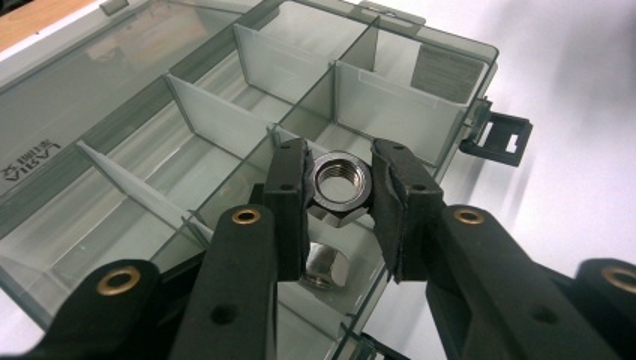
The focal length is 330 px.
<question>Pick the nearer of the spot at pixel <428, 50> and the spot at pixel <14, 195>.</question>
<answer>the spot at pixel <14, 195></answer>
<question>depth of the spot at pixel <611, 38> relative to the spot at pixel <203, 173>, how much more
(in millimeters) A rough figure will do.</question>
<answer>~58 mm</answer>
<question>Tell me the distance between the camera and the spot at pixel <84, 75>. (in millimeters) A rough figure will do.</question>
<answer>~221 mm</answer>
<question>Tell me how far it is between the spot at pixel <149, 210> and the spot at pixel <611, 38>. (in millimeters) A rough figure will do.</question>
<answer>~320 mm</answer>
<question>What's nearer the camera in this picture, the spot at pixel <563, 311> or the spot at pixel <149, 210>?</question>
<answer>the spot at pixel <563, 311></answer>
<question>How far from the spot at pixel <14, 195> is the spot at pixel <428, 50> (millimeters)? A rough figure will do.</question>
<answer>~197 mm</answer>
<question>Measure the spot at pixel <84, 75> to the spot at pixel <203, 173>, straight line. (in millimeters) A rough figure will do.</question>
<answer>~130 mm</answer>
